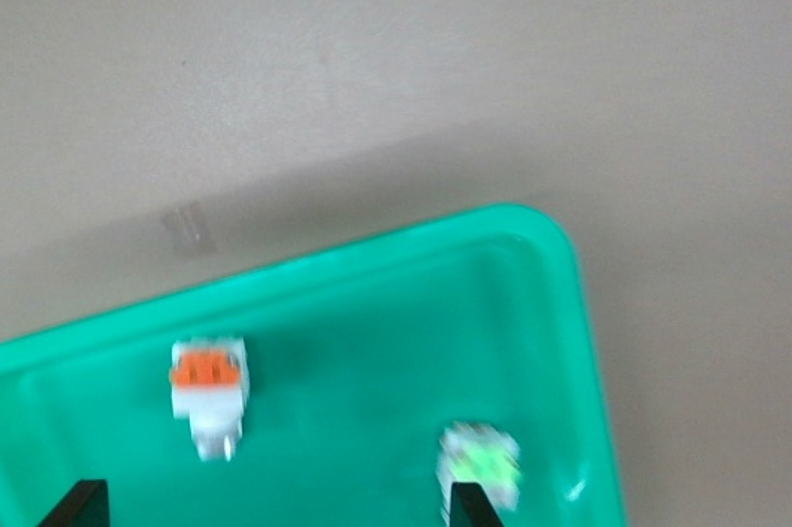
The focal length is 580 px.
Question: If the green square button at [478, 462] is nudged a bit to the right in the camera view, does the horizontal gap between it and the orange square button at [206, 382] shrink?
Answer: no

Question: If this photo were rotated 180 degrees, which side of the green square button at [478, 462] would the orange square button at [206, 382] be on: left or right?
Answer: right

